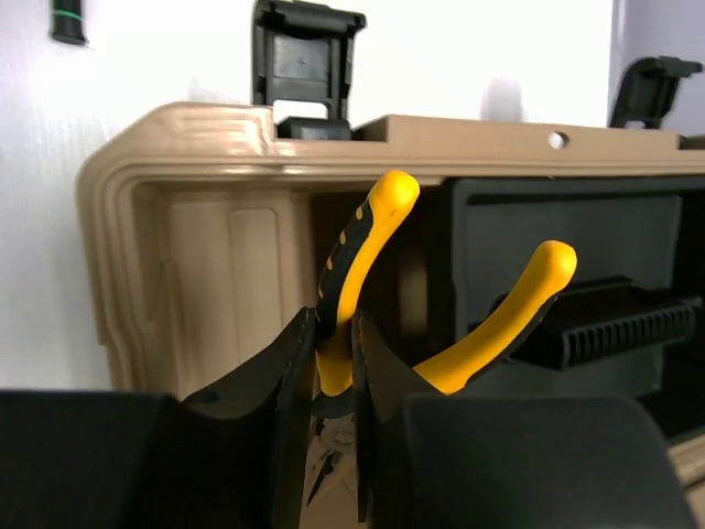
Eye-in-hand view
Pixel column 518, row 185 lies at roughly 222 millimetres from the camera.
Measured from the camera, the open tan box at column 165, row 231 is 312 millimetres away.
Of pixel column 292, row 202 and pixel column 149, row 389, nearest the camera position is pixel column 149, row 389.
The segment joining the open tan box at column 165, row 231 and the black tray at column 618, row 320 has a length of 312 millimetres.
